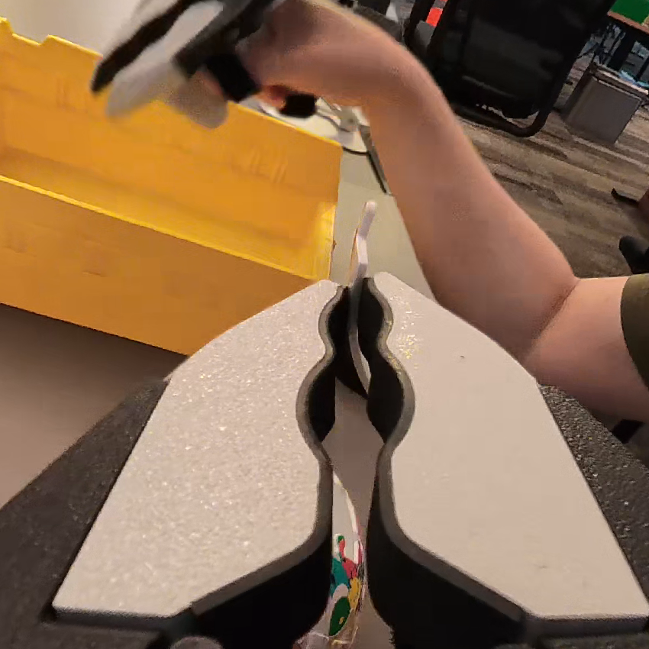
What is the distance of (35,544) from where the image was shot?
0.072 m

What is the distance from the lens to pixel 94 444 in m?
0.086

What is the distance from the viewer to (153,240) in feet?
1.179

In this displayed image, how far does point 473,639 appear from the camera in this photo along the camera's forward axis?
6.6cm

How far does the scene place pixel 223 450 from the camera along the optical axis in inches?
3.31

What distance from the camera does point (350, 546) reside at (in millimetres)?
241

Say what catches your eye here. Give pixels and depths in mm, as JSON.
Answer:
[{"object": "yellow bin", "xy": [73, 226], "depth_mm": 357}]

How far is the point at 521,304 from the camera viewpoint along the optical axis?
1.454 ft
